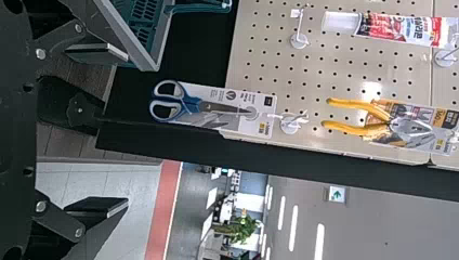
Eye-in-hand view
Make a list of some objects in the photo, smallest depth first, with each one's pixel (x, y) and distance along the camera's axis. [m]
- yellow handled pliers: [369, 130]; 0.367 m
- blue handled scissors: [180, 103]; 0.386 m
- red white sealant tube: [443, 33]; 0.413 m
- teal plastic basket: [142, 16]; 0.435 m
- white pegboard hook: [290, 124]; 0.450 m
- white pegboard hook: [299, 40]; 0.475 m
- green potted plant: [241, 228]; 4.079 m

